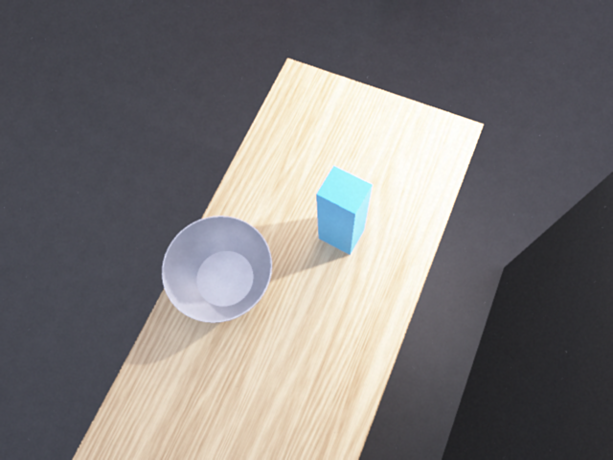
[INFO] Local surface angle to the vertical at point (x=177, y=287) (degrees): 29°
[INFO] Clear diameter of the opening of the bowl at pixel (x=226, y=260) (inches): 8.5 inches
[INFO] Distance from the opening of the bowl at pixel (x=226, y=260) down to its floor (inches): 3.3 inches
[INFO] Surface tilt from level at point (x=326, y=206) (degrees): 90°
